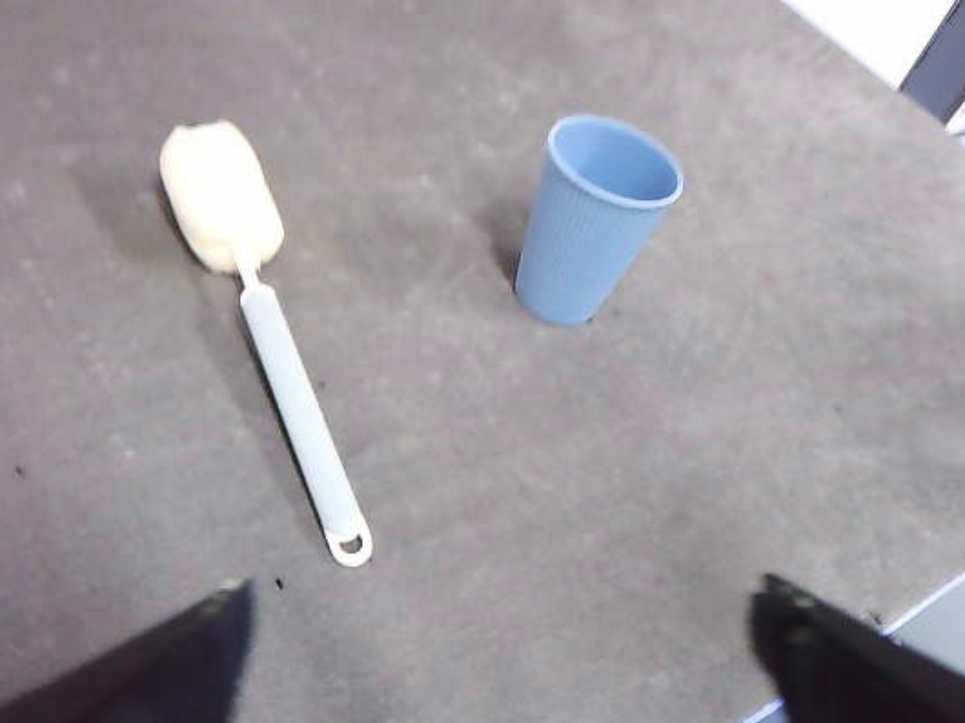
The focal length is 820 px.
### Swinging the camera right or left: which one points it more away from the pale handle?
right

### Is the left half of the image free of the pale handle?
no

